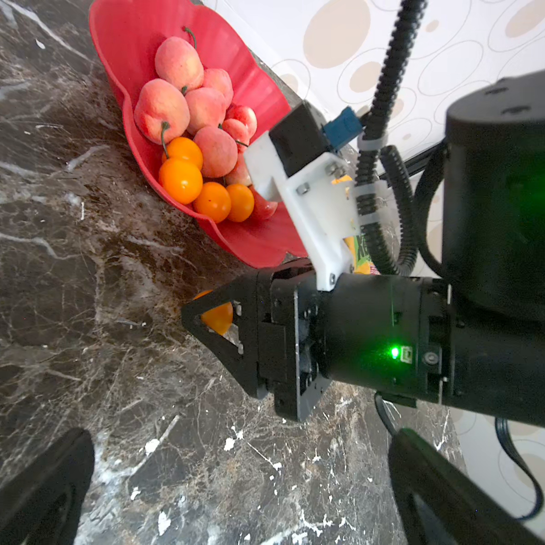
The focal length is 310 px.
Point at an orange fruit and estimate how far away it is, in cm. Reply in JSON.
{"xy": [178, 173], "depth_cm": 21.8}
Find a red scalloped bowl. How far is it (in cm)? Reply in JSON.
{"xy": [130, 25], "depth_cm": 22.5}
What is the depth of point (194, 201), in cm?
25.7
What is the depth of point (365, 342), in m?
0.143
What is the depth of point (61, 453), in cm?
8.1
